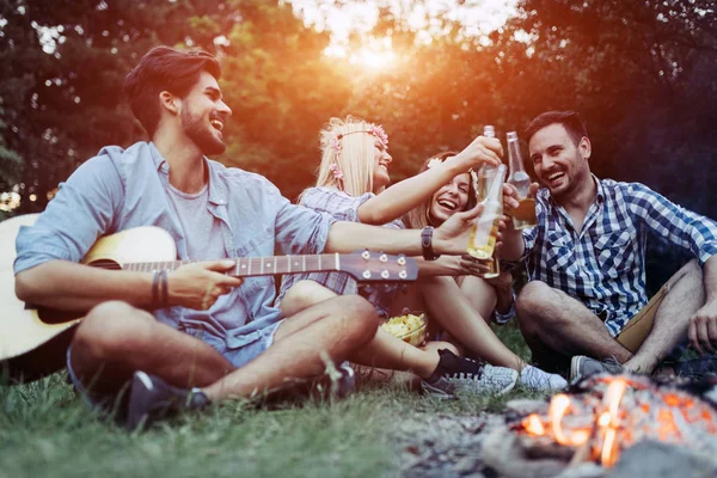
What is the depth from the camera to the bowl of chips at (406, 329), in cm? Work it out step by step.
Opposite edges: (380, 325), (427, 325)
Real size across the view ≈ 24.9 cm
Size in the image = 427 − 380 = 47 px
Focal length ≈ 670 px
Depth = focal length × real size ÷ size in the image = 670 × 24.9 ÷ 47 = 355.0 cm
